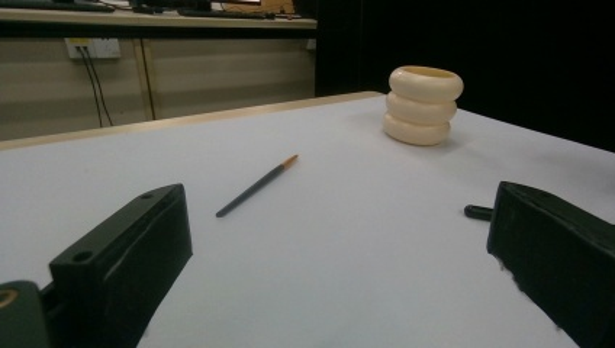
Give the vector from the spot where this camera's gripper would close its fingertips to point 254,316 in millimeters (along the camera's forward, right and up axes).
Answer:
(82, -43, -81)

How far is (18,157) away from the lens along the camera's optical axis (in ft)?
1.137

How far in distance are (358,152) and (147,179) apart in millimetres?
259

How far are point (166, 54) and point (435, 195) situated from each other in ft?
4.738

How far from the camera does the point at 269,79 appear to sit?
1.790 m

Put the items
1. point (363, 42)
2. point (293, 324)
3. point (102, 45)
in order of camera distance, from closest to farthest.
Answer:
point (293, 324), point (102, 45), point (363, 42)

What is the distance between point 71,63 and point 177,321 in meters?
1.410

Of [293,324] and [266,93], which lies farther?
[266,93]

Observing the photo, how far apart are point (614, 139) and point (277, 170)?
0.877m

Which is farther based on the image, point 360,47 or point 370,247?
point 360,47

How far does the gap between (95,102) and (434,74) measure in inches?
53.68

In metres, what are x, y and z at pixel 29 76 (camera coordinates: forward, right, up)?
(1.145, -1.018, 0.360)

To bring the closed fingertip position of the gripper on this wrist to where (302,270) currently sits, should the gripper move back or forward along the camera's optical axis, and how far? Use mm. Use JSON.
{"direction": "forward", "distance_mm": 118}

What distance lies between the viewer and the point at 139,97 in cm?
141.8

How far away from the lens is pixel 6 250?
0.747ft

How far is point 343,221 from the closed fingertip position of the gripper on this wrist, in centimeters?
18.0

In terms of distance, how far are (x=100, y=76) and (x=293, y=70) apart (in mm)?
988

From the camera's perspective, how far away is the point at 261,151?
407 mm

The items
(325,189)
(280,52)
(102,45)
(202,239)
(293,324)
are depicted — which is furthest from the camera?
(280,52)

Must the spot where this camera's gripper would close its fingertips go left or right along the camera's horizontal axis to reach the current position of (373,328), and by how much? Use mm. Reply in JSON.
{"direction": "right", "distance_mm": 31}

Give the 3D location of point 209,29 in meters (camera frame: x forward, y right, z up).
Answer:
(1.148, -0.359, 0.531)

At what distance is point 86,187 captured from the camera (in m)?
0.305

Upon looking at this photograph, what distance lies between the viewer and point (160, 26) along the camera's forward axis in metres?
1.042

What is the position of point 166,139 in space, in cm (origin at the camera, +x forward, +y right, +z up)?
(41.7, -18.8, 4.6)

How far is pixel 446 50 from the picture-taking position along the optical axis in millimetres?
1103

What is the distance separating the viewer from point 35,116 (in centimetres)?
120.0
